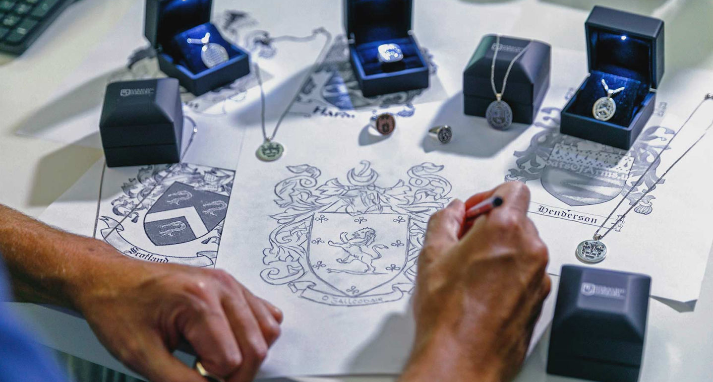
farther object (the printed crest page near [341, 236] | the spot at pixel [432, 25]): spot at pixel [432, 25]
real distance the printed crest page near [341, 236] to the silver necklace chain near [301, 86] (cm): 21
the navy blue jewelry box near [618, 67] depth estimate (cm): 96
